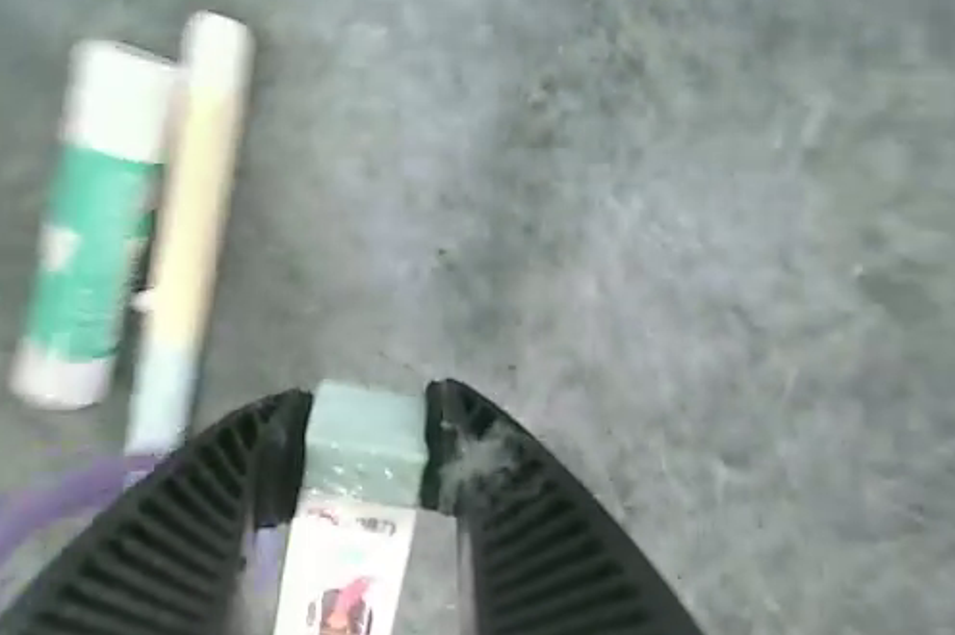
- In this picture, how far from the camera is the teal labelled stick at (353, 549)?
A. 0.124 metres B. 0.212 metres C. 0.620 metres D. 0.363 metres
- A
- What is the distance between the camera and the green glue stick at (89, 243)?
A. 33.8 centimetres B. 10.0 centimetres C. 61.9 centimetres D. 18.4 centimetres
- D
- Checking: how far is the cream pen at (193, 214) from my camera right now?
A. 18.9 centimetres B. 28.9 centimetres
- A
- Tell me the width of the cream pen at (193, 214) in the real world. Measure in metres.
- 0.014 metres
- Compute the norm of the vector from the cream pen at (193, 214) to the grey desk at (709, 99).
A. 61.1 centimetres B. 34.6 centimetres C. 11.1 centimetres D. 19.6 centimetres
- C
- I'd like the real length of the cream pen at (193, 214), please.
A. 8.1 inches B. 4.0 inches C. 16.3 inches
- B
